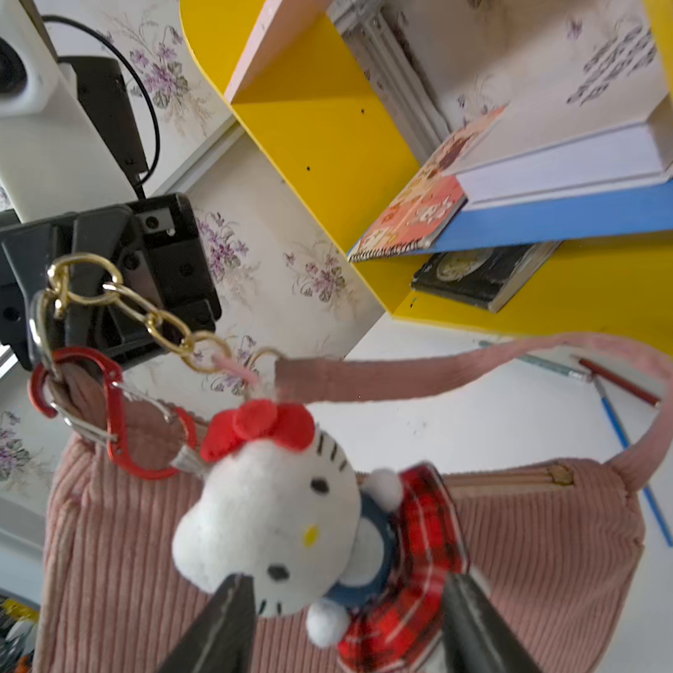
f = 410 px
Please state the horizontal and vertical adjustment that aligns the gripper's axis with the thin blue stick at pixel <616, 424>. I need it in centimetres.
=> Right: 22.8 cm / down: 11.1 cm.
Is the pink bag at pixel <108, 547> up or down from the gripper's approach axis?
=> Down.
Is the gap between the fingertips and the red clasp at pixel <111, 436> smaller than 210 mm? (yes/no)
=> Yes.
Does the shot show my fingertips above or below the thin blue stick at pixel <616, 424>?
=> Below.
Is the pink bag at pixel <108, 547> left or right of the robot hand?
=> Left.
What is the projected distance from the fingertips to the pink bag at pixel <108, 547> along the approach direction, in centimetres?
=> About 3.1 cm.
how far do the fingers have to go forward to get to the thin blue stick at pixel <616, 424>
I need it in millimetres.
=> About 225 mm.
